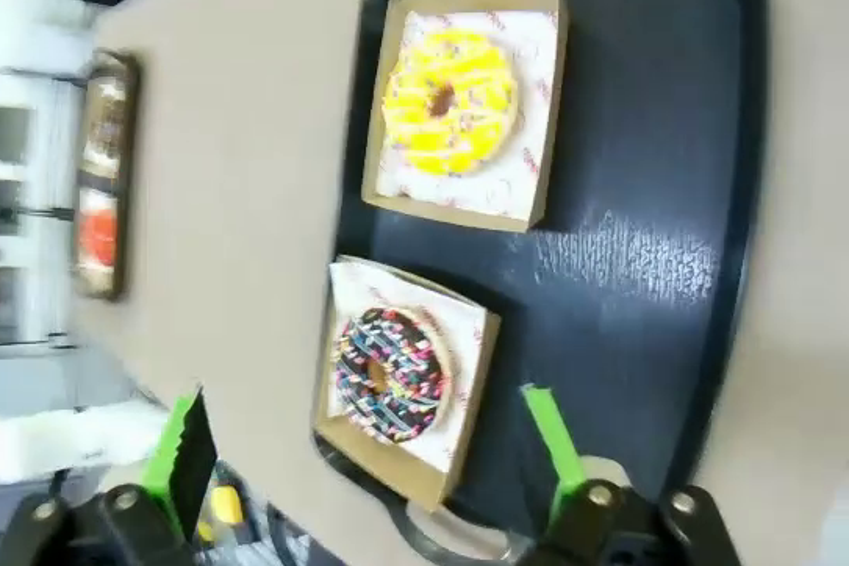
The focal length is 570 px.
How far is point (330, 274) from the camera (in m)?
0.472
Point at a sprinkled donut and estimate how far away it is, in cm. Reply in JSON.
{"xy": [391, 360], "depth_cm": 36.0}
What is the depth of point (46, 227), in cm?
374.8
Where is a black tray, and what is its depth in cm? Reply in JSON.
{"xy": [618, 296], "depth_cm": 29.0}
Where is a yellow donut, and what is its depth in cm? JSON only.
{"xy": [451, 108], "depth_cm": 32.9}
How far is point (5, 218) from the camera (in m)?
3.529
